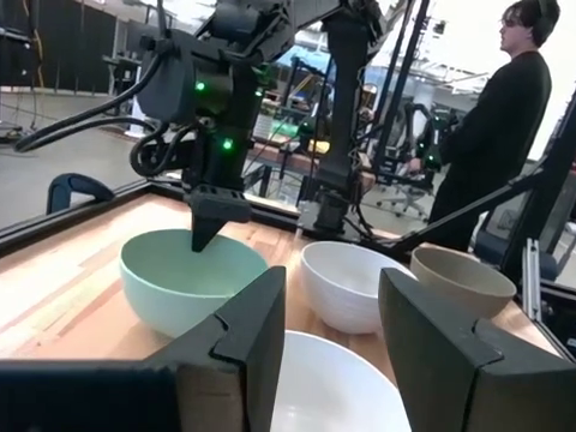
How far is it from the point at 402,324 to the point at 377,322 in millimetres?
365

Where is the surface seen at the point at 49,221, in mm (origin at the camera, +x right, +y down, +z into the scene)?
(-320, 7, 533)

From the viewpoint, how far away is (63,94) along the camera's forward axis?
474.6 centimetres

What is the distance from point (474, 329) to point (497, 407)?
0.056 feet

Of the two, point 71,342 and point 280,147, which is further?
point 280,147

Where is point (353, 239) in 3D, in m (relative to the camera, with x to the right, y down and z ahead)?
(0.127, 0.045, 0.746)

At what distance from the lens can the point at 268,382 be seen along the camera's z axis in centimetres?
7.7

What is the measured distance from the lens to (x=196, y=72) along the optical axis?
0.337 m

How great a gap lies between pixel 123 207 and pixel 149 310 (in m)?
0.404

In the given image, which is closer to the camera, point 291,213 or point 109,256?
point 109,256

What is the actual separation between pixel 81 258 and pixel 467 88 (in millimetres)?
4074

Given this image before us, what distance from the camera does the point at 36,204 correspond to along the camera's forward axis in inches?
108.92

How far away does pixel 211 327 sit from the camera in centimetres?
7.0

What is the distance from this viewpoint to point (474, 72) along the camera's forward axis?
3711 mm

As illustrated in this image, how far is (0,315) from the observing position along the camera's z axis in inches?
14.23

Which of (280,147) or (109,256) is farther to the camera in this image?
(280,147)

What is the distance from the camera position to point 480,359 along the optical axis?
5.9cm
